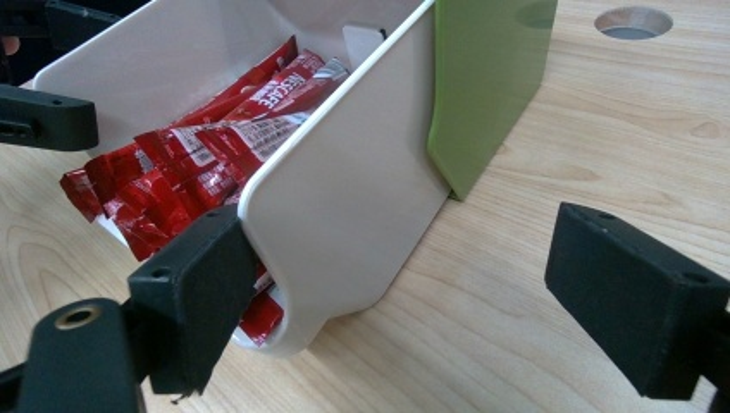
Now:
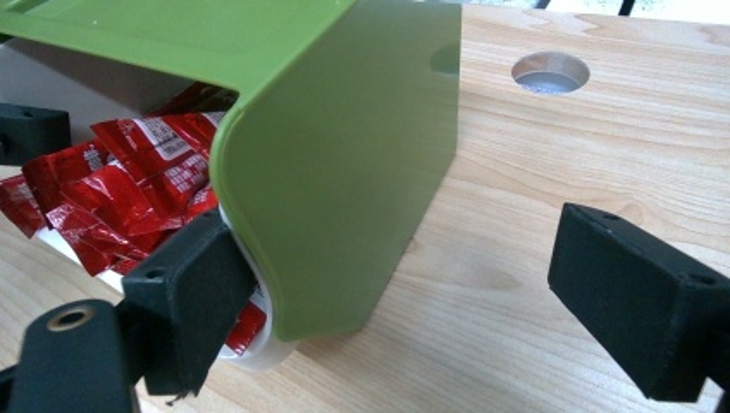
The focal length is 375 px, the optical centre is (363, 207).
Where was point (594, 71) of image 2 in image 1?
[677, 21]
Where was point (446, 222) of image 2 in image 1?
[533, 133]
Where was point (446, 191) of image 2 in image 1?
[532, 111]
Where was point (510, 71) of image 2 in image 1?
[593, 22]
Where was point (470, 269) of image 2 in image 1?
[555, 165]
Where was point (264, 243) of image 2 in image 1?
[445, 56]
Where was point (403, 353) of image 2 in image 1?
[497, 220]
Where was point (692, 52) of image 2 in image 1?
out of view
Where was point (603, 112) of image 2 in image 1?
[684, 53]
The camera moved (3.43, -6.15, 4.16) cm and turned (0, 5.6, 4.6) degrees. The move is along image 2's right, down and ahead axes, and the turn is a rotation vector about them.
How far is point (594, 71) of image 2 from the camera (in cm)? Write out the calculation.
In image 1: (677, 21)
Lens distortion: small
With the camera's turn undone = (677, 21) rotated by (0, -5.6, -4.6) degrees = (605, 12)
Shift in y = 12 - 71 = -59 px
Pixels from centre = 12 - 207 = -195 px
Depth = (focal length · move down - pixels from centre · move ahead) / shift = (375 · (-6.15) - (-195) · 4.16) / (-59) = (-2306.25 - (-811.2)) / (-59) = -1495.05 / (-59) = 25.3 cm
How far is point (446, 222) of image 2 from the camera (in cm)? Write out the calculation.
In image 1: (533, 133)
Lens distortion: small
With the camera's turn undone = (533, 133) rotated by (0, -5.6, -4.6) degrees = (484, 124)
Shift in y = 124 - 222 = -98 px
Pixels from centre = 124 - 207 = -83 px
Depth = (focal length · move down - pixels from centre · move ahead) / shift = (375 · (-6.15) - (-83) · 4.16) / (-98) = (-2306.25 - (-345.28)) / (-98) = -1960.97 / (-98) = 20.0 cm
